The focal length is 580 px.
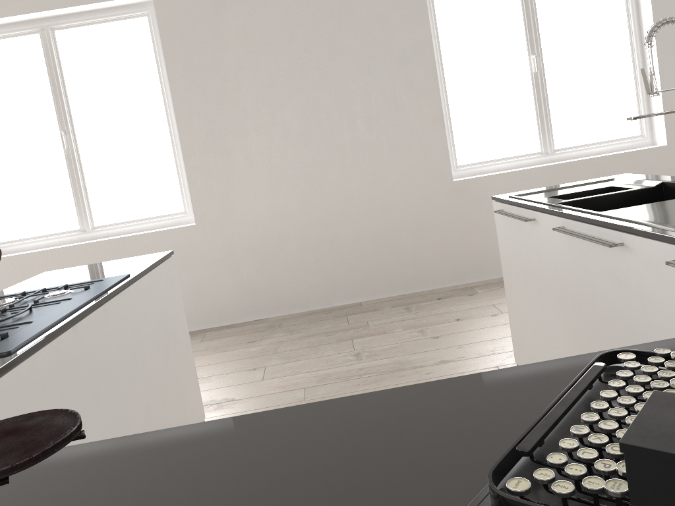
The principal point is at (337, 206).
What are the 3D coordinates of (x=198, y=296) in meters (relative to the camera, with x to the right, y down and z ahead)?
(-1.09, 0.71, 4.59)

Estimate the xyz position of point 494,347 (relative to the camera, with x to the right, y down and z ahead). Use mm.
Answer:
(864, 776, 3204)

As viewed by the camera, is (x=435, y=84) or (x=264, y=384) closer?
(x=264, y=384)

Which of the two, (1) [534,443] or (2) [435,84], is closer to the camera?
(1) [534,443]

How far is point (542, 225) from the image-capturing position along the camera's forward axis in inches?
82.1

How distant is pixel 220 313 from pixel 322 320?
2.89 ft

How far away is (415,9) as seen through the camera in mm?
4479

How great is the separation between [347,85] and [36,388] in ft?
11.7

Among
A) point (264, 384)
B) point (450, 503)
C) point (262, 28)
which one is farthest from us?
point (262, 28)

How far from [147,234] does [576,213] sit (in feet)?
11.5

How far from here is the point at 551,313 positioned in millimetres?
2144

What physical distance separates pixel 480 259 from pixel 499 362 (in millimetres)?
1741

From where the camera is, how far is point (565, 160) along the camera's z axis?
15.7 feet

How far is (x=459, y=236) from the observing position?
4.64 metres

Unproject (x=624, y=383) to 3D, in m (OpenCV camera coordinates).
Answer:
(0.29, 0.18, 0.60)

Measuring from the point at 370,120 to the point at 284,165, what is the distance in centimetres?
75

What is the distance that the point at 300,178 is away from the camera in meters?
4.55

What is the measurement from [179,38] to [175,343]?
2.79 m

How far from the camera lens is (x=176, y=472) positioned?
0.62 meters

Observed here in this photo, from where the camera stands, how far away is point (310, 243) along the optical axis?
4.59 m

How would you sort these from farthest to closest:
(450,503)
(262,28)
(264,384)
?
(262,28), (264,384), (450,503)

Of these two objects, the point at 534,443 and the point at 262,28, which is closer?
the point at 534,443

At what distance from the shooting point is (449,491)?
51 cm
